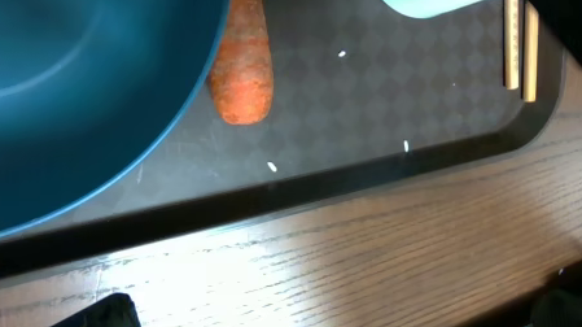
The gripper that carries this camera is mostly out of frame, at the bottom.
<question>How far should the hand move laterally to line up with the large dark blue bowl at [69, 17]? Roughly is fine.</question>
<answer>left: 11 centimeters</answer>
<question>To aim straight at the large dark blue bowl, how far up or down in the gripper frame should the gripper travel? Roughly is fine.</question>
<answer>up: 5 centimeters</answer>
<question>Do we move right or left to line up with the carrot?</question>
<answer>left</answer>
